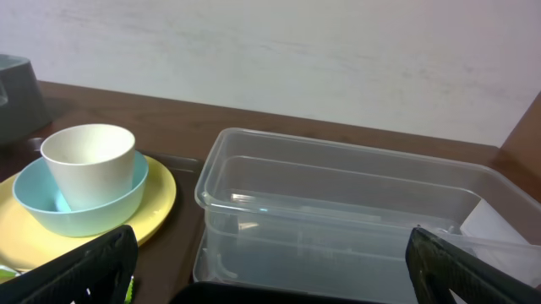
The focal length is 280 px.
Input: So how far away from us is the point at (50,116) in this picture? (Unit: inches) A rough figure will do. Answer in JSON.
Output: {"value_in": 18}
Input: For this image, determine the depth of the point at (360,96). (Unit: inches) A rough figure will do. Answer in JSON.
Output: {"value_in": 23}
Input: Guess how far the point at (75,25) is from the lens. (Unit: inches) A rough figure will do. Answer in JSON.
Output: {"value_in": 21}
Input: Less than 30 inches between the lens and the point at (62,49)? Answer in JSON.
Output: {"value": true}
Input: Depth estimate for the point at (155,158), please. (Unit: inches) A rough figure will do. Answer in JSON.
Output: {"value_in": 16}
Input: Please give distance of the point at (360,96) from the point at (155,158). (Unit: inches) A rough figure will do. Answer in JSON.
Output: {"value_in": 17}
